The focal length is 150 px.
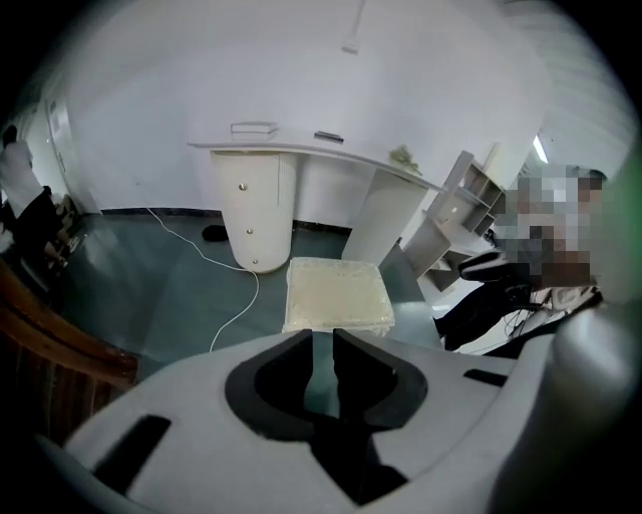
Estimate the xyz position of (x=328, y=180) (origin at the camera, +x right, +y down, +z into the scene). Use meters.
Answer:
(0.055, -0.552, 1.035)

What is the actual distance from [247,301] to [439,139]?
1726 mm

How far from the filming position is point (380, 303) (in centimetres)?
49.0

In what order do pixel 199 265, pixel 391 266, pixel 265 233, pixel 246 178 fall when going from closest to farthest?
pixel 246 178 < pixel 265 233 < pixel 199 265 < pixel 391 266

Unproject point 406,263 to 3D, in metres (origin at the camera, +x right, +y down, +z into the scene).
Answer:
(0.820, 0.074, 1.336)

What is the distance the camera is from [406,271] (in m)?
1.260

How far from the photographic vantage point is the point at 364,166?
96.8 centimetres

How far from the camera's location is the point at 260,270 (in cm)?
92.3

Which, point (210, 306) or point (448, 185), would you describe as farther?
point (448, 185)

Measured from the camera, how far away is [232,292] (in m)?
0.824

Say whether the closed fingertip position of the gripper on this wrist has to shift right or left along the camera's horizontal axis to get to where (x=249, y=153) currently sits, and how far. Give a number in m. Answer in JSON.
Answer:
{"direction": "left", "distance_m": 0.250}

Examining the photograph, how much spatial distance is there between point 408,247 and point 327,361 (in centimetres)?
140.2

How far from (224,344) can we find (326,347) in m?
0.534

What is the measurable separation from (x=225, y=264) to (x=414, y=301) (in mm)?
1431

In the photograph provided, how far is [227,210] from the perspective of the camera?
0.605 metres

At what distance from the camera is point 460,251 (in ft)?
3.369

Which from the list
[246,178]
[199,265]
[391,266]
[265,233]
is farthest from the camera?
[391,266]

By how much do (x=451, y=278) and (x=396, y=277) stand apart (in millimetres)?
1025

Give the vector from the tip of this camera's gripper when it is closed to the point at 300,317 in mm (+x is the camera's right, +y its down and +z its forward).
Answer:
(-68, 127, 309)

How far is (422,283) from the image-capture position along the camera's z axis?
5.442ft

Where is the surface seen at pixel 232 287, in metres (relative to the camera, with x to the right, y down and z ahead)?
(-0.546, 0.196, 0.845)

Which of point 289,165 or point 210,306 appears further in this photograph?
point 210,306

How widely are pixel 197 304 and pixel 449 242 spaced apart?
1.820 m

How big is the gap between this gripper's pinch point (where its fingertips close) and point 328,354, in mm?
757

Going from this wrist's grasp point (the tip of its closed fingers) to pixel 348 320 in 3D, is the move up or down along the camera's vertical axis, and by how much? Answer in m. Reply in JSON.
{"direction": "down", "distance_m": 0.145}

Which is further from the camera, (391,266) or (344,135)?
(391,266)

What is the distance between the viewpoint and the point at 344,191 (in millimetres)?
1108
